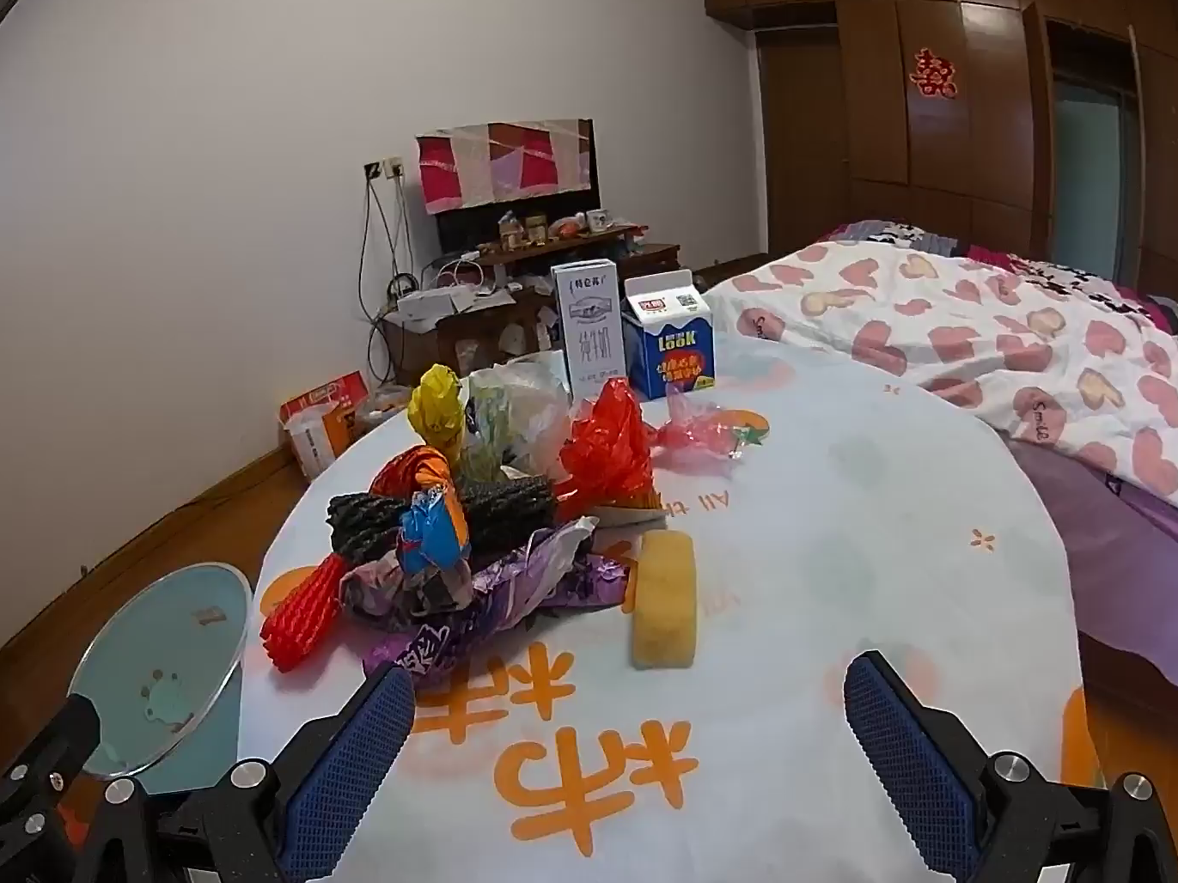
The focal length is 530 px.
1. Would moving the yellow sponge a bit to the left, as the camera sees it, bring it sideways closer to the yellow wrapper?
(A) no
(B) yes
B
2. If the yellow sponge were shoved sideways into the yellow wrapper, which side of the yellow sponge would take the hit, left or right, as the camera sees it?
(A) left
(B) right
A
